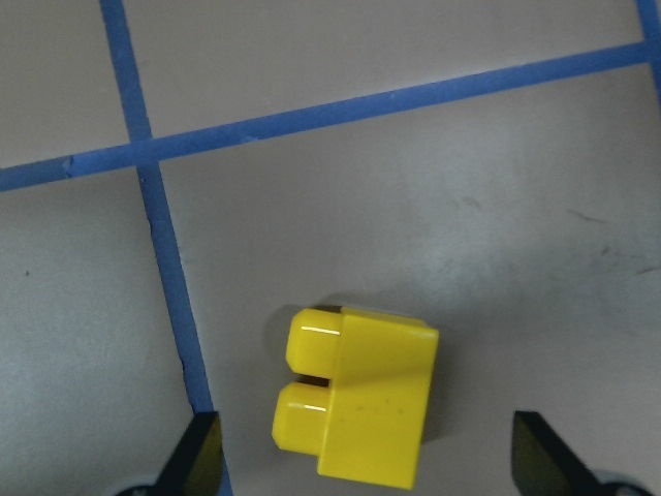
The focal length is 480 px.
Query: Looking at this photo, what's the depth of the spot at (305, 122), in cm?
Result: Maybe 21.5 centimeters.
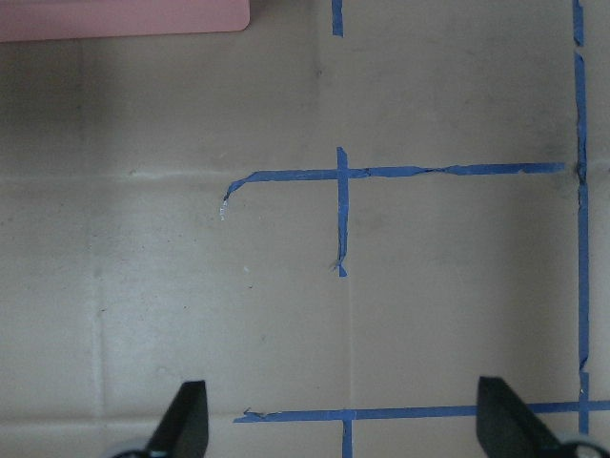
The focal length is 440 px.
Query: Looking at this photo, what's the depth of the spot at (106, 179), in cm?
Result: Maybe 43.7 centimeters.
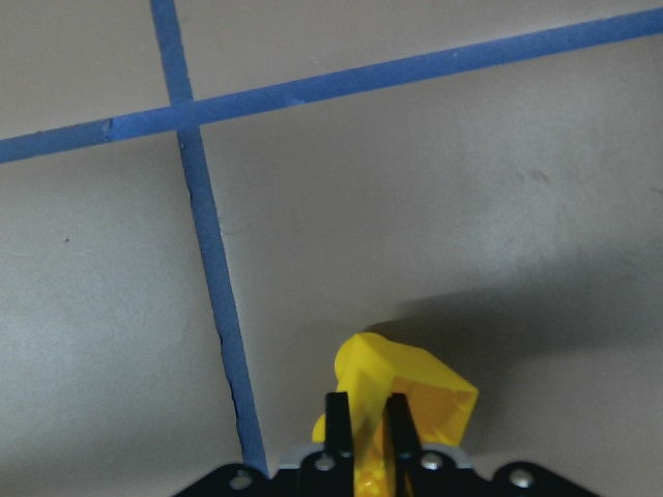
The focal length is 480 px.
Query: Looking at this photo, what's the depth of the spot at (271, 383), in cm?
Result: Maybe 20.8 centimeters.
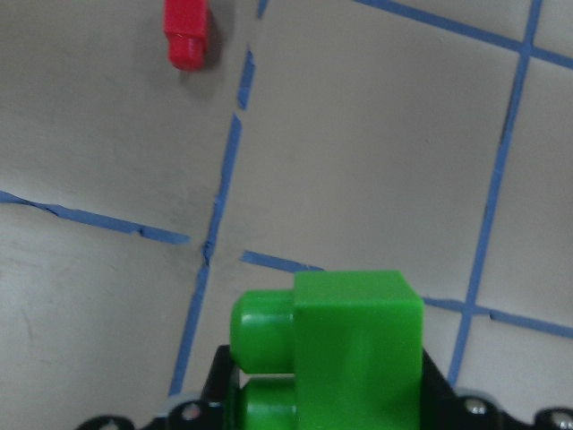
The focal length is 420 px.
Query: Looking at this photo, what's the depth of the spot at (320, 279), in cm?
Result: Maybe 14.8 centimeters.
